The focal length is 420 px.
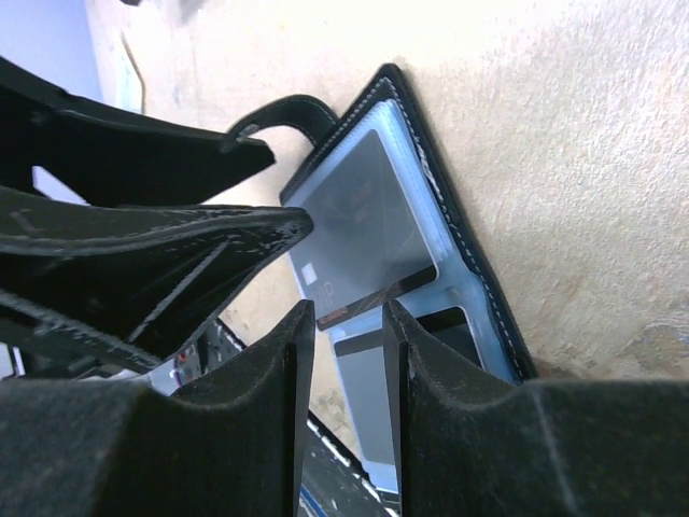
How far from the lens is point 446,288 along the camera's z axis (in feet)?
0.441

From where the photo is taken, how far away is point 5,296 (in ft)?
0.345

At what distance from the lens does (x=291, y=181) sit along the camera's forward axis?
202mm

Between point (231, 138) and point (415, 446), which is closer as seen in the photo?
point (415, 446)

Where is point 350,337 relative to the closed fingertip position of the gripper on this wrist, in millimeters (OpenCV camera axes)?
(1, 16, 36)

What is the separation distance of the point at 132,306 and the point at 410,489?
0.354 feet

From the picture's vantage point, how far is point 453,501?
0.060m

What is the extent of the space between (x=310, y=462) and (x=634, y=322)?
22.4cm

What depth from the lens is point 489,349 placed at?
5.02 inches

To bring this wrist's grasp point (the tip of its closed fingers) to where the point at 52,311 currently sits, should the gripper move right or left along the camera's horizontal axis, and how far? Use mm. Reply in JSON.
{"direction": "left", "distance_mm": 83}

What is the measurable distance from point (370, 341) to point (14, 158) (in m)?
0.147

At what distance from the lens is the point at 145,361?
15.3cm

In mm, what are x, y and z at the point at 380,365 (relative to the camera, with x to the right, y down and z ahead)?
(12, 41, 173)

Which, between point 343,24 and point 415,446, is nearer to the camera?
point 415,446

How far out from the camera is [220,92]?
0.260m

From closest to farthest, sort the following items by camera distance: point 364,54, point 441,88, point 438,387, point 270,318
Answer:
1. point 438,387
2. point 441,88
3. point 364,54
4. point 270,318

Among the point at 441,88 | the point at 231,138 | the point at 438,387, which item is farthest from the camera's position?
the point at 231,138

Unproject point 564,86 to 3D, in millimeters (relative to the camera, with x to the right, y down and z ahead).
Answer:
(51, -42, 100)

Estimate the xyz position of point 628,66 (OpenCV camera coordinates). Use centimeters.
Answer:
(5.9, -4.2, 8.9)

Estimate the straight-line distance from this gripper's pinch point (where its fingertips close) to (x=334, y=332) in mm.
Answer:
50

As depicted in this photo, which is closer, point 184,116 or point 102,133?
point 102,133

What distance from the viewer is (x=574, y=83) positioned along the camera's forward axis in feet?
0.321

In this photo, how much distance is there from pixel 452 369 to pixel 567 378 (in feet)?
0.168

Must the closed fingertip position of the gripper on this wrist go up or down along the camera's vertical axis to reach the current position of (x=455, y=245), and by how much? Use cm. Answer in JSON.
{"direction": "up", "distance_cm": 2.2}

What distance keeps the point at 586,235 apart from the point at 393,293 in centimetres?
7.0

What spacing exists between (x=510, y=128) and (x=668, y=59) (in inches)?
1.43

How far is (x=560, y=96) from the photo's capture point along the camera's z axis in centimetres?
10.1
